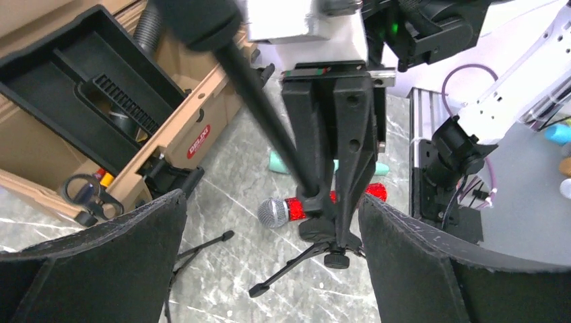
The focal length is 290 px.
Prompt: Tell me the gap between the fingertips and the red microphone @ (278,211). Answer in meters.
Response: It's 0.324 m.

